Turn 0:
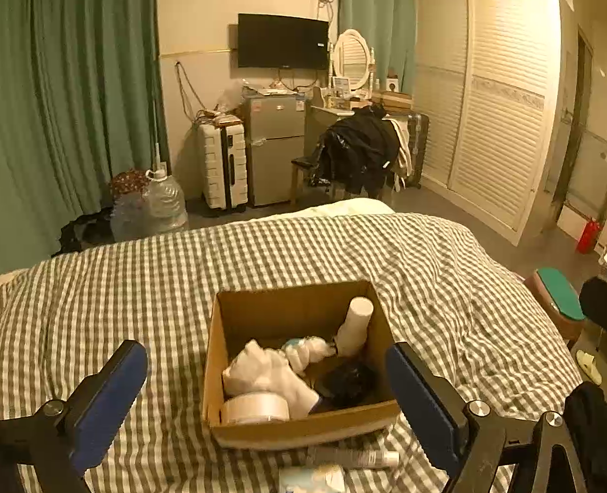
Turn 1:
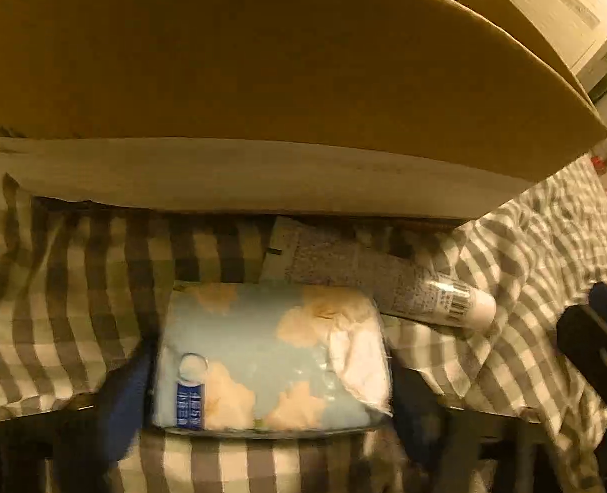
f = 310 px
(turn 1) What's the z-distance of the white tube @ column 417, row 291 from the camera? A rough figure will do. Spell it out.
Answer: twelve centimetres
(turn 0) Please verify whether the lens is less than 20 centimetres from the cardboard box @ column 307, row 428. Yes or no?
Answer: no
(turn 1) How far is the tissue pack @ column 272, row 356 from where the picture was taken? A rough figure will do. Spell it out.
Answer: nine centimetres
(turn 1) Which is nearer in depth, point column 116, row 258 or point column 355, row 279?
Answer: point column 116, row 258
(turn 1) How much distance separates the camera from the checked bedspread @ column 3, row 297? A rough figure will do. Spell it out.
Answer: eight centimetres
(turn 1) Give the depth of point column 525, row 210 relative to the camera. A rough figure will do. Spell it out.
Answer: nineteen centimetres
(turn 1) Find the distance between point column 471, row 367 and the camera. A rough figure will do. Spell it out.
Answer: twelve centimetres
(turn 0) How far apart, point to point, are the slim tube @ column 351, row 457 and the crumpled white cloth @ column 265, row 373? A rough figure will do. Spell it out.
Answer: fourteen centimetres
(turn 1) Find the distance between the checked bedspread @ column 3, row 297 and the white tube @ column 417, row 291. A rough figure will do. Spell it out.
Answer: seventeen centimetres
